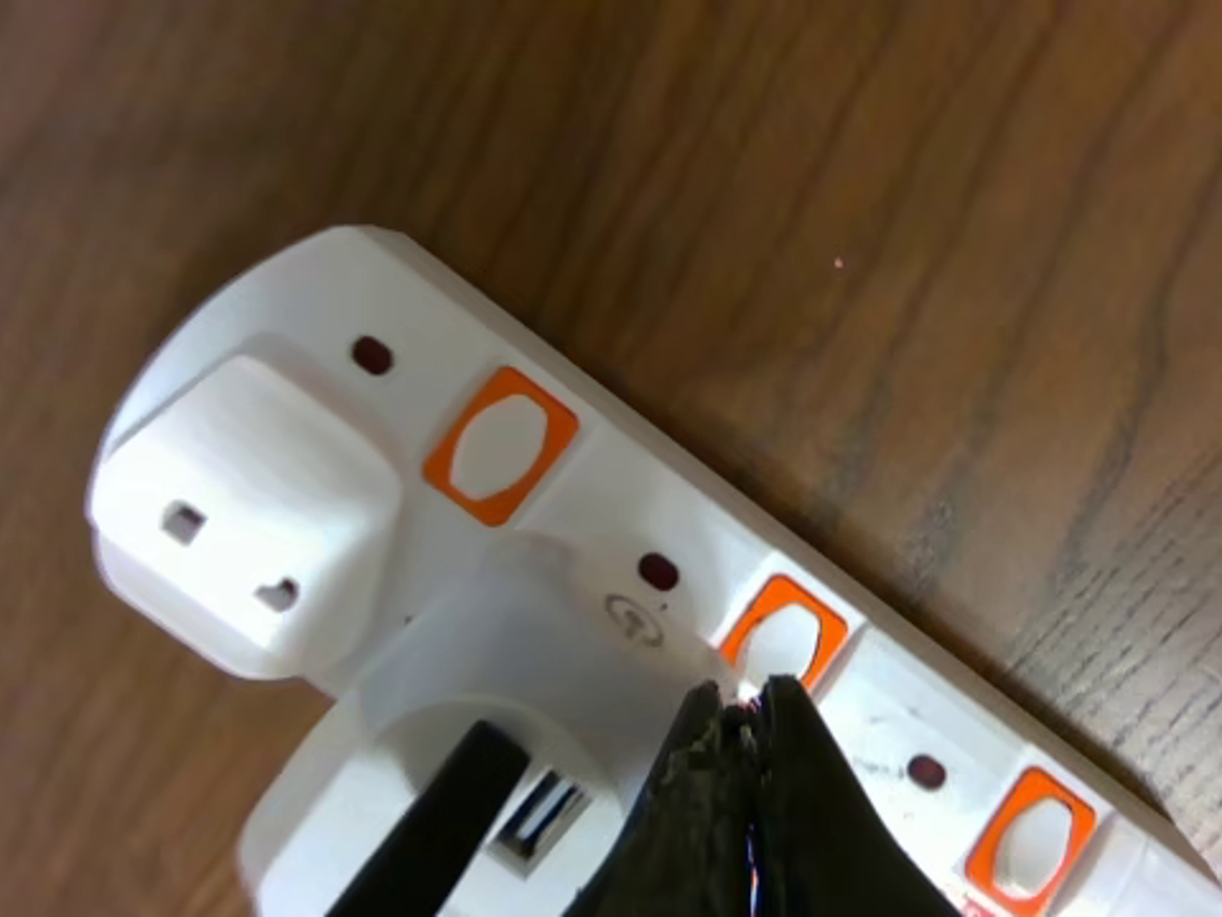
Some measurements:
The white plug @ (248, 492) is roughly 0.044 meters across.
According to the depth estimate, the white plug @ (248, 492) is 0.125 meters from the camera.
